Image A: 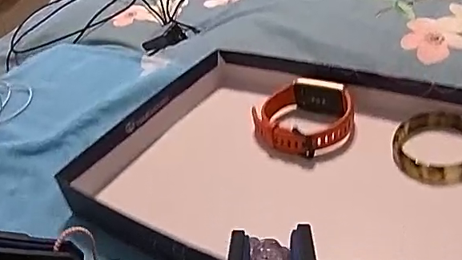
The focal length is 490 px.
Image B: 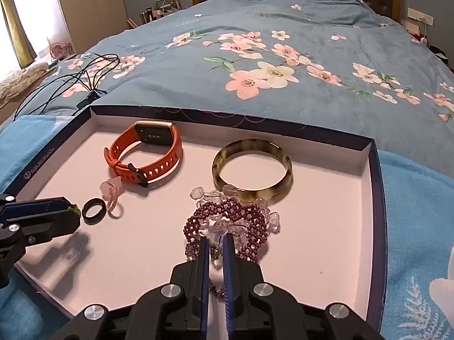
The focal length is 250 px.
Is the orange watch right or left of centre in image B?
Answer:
left
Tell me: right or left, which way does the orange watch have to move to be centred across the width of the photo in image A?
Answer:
left
